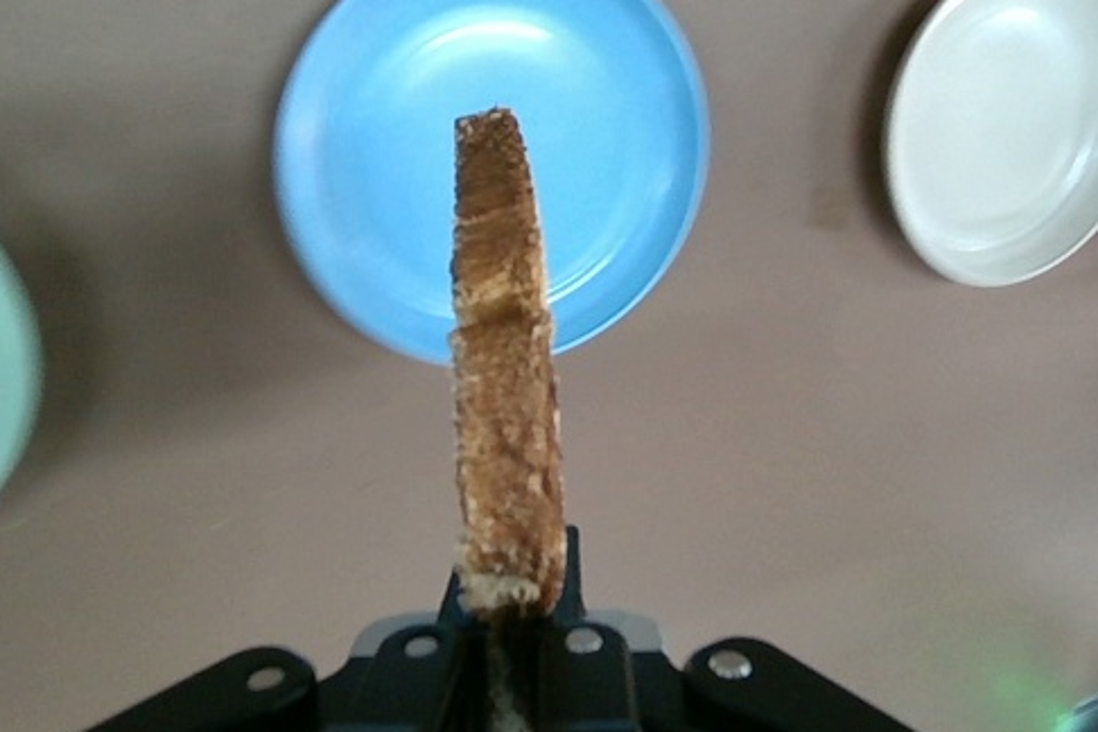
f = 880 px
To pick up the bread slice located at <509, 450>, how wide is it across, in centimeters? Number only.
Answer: 1.5
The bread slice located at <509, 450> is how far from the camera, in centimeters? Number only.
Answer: 12.5
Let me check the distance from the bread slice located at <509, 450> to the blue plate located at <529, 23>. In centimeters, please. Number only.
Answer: 30.5
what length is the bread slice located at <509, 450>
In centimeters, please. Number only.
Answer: 8.4
